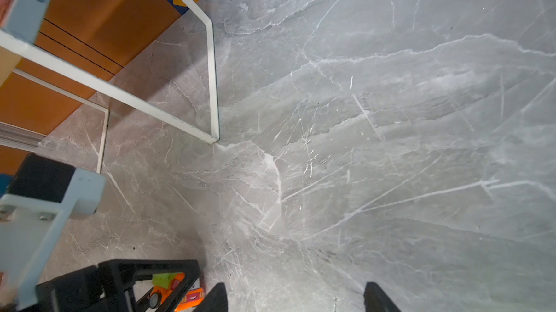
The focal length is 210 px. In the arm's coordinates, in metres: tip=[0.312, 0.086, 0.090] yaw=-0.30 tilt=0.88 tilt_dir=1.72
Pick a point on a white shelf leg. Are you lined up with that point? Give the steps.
White shelf leg: at (215, 87)
Going straight down, the gripper lands at: (341, 271)
Error right in the picture ~ -0.155 m
Error up in the picture ~ 0.207 m
Picture right, in the arm's axes = (cos(yaw), sin(yaw)) = (cos(-0.30), sin(-0.30)) = (0.955, -0.296)
Picture up, in the arm's axes = (-sin(yaw), cos(yaw)) = (0.296, 0.955)
Move = error right * picture right + error up * picture up = -0.155 * (0.955, -0.296) + 0.207 * (0.296, 0.955) = (-0.087, 0.244) m
Goal = tip + move = (0.312, 0.086) + (-0.087, 0.244) = (0.225, 0.330) m
Distance to move = sqrt((-0.087)**2 + 0.244**2) = 0.259 m
Lined up (within 0.02 m)? 0.259 >= 0.02, so no
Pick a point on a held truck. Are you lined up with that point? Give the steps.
Held truck: at (171, 285)
Going straight down, the gripper lands at: (341, 271)
Error right in the picture ~ -0.152 m
Error up in the picture ~ -0.014 m
Picture right, in the arm's axes = (cos(yaw), sin(yaw)) = (cos(-0.30), sin(-0.30)) = (0.955, -0.296)
Picture up, in the arm's axes = (-sin(yaw), cos(yaw)) = (0.296, 0.955)
Move = error right * picture right + error up * picture up = -0.152 * (0.955, -0.296) + (-0.014) * (0.296, 0.955) = (-0.149, 0.032) m
Goal = tip + move = (0.312, 0.086) + (-0.149, 0.032) = (0.163, 0.118) m
Distance to move = sqrt((-0.149)**2 + 0.032**2) = 0.152 m
Lined up (within 0.02 m)? 0.152 >= 0.02, so no
